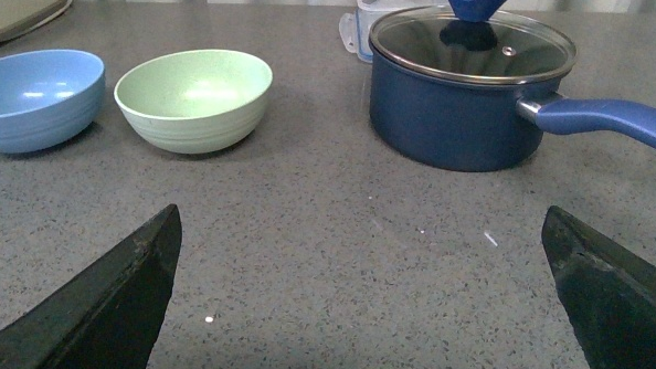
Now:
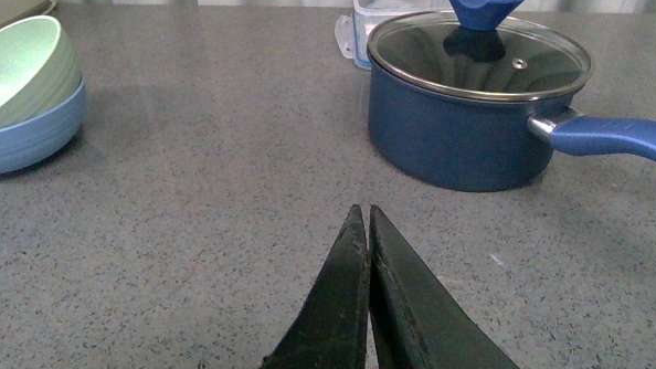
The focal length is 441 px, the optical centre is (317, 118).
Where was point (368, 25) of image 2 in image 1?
[370, 21]
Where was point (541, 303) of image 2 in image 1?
[526, 266]
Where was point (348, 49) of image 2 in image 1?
[351, 44]
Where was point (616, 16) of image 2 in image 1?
[611, 15]
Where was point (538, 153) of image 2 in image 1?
[527, 135]
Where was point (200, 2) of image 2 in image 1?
[210, 0]
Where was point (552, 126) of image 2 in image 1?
[538, 108]
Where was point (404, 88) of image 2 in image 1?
[403, 74]
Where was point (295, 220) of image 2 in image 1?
[301, 195]
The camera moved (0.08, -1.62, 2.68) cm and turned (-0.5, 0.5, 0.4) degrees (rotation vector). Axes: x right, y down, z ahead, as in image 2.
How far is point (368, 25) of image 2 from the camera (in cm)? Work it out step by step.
Same point in image 1: (370, 21)
Lens distortion: small
Without the rotation = (370, 21) rotated by (0.5, -0.5, -0.4) degrees = (366, 17)
Disparity in y = 17 - 25 = -8 px, too small to triangulate
Depth by eye ≈ 50.5 cm
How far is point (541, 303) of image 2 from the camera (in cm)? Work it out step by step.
Same point in image 1: (526, 266)
Lens distortion: small
Without the rotation = (526, 266) rotated by (0.5, -0.5, -0.4) degrees = (522, 260)
Disparity in y = 260 - 303 = -43 px
Pixels from centre = 260 - 118 = 142 px
Depth = (focal length · move down - pixels from centre · move ahead) / disparity = (441 · (-1.62) - 142 · 2.68) / (-43) = (-714.42 - 380.56) / (-43) = -1094.98 / (-43) = 25.5 cm
